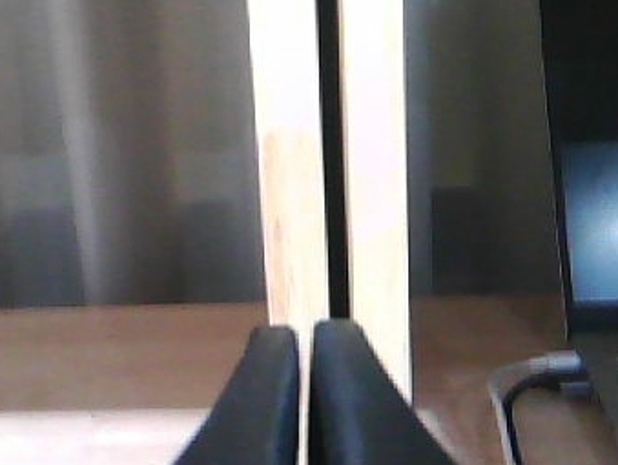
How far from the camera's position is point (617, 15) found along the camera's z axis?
55.2 centimetres

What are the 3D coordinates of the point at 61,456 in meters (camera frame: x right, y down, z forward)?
(-0.129, 0.116, 0.477)

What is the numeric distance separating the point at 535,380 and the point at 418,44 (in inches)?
9.62

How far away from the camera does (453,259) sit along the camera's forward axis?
665mm

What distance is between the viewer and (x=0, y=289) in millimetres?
681

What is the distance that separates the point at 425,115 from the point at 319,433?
0.551 meters

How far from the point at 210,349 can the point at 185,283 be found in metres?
0.107

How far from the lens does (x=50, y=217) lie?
664mm

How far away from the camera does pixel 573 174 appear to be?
53.1cm

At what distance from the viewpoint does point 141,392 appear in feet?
1.735

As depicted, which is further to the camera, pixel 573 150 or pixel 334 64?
pixel 573 150

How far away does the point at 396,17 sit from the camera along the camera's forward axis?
0.819ft

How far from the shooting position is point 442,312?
2.077 ft

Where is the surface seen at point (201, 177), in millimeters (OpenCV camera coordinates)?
(-79, -40, 655)

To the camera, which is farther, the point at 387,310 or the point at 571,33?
the point at 571,33

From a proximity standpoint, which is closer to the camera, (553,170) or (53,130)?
(553,170)

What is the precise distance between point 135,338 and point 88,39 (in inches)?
8.35
